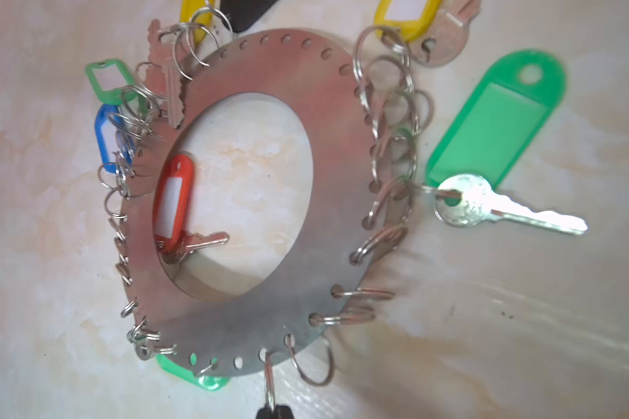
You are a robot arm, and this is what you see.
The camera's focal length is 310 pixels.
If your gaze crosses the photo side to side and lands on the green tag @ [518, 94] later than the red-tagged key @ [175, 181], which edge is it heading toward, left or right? Right.
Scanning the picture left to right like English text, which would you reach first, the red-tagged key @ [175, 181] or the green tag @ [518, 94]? The red-tagged key.
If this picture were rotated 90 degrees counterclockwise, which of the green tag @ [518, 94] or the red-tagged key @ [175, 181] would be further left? The green tag.
